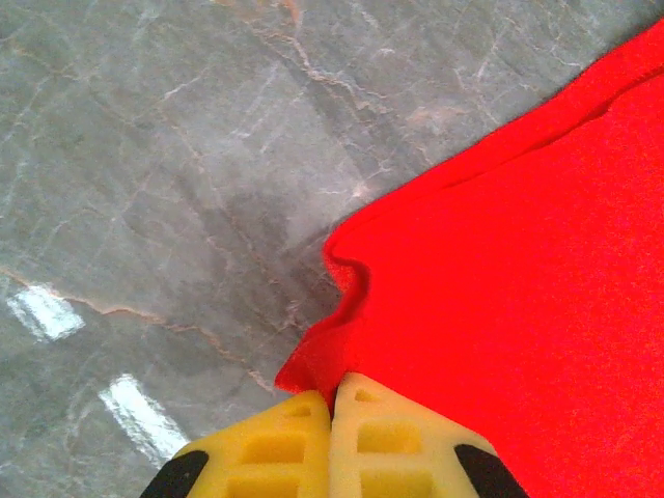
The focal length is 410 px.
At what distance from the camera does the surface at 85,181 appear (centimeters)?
It's 14.7 cm away.
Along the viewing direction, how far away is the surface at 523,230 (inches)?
Estimated at 6.8 in.
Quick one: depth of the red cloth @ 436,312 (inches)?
Somewhere near 6.6 in.
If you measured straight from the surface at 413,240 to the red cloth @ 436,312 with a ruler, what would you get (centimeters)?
About 3.1 cm, straight-line.
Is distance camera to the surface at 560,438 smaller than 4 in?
no
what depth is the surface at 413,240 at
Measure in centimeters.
It's 16.7 cm away.
